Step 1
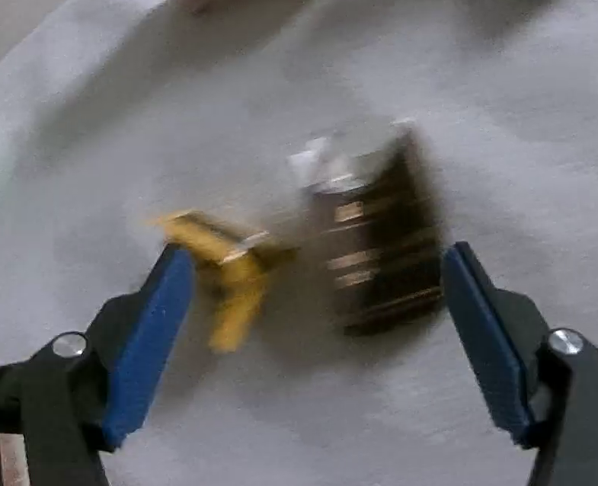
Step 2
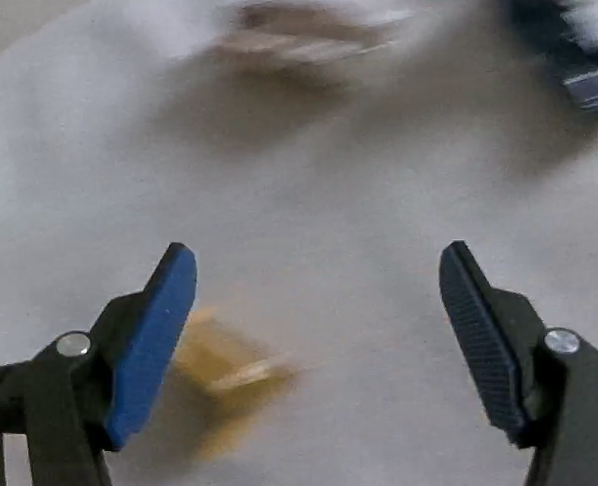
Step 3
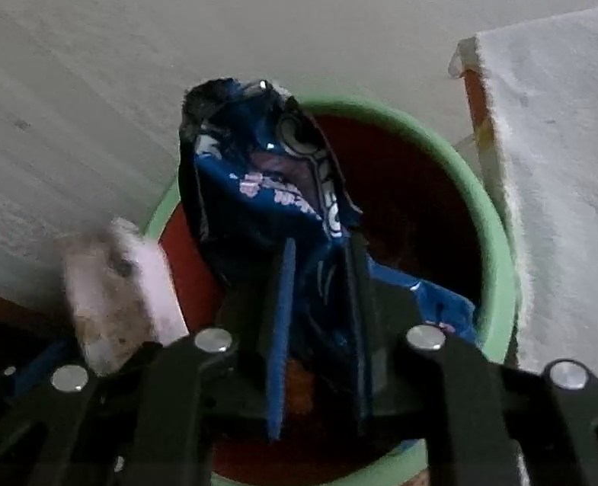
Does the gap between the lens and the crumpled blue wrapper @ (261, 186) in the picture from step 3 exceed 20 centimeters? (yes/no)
no

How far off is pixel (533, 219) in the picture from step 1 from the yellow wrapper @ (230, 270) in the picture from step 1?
12.5 centimeters

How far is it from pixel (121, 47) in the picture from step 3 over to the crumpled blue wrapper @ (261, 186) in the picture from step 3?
30.5 centimeters

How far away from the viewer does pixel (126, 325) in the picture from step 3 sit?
19.4 centimeters

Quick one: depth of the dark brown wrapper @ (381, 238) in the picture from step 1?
18.2 centimeters

